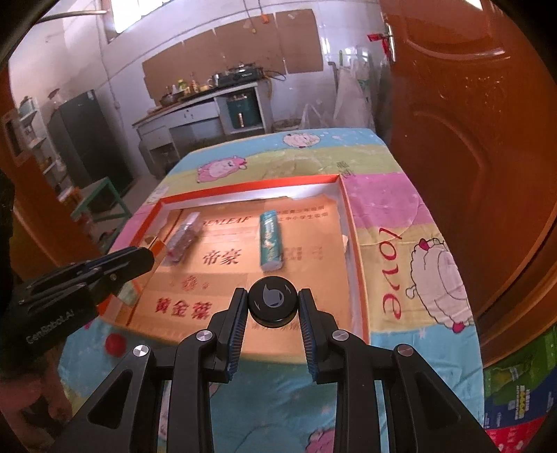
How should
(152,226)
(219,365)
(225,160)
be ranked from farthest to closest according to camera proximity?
(225,160)
(152,226)
(219,365)

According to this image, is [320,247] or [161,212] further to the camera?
[161,212]

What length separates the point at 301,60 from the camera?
1396 mm

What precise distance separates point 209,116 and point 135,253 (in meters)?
1.658

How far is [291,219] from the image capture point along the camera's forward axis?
27.2 centimetres

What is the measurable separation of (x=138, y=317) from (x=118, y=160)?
2843 mm

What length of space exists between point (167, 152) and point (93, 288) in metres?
2.087

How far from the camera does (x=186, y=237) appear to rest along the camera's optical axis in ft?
0.884

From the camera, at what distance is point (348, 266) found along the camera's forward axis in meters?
0.205

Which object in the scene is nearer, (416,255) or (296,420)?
(296,420)

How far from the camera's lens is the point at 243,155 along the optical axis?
1.516 feet

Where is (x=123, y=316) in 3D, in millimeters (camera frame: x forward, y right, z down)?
(214, -196, 101)

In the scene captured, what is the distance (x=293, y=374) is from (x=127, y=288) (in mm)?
147

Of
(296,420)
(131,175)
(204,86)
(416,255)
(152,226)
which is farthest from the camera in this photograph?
(131,175)

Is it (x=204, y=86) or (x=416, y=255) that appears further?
(x=204, y=86)

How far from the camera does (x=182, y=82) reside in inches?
61.26

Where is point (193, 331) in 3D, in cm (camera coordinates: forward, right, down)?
(19.0, -8.2, 9.3)

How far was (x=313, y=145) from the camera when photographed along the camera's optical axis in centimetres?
43.9

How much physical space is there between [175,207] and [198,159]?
0.238 m

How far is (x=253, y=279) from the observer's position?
21.9 cm

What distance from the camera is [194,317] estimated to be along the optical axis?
0.202m

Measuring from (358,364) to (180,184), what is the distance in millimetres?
470

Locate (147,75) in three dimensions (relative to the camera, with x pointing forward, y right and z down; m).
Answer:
(1.486, -1.364, -1.739)
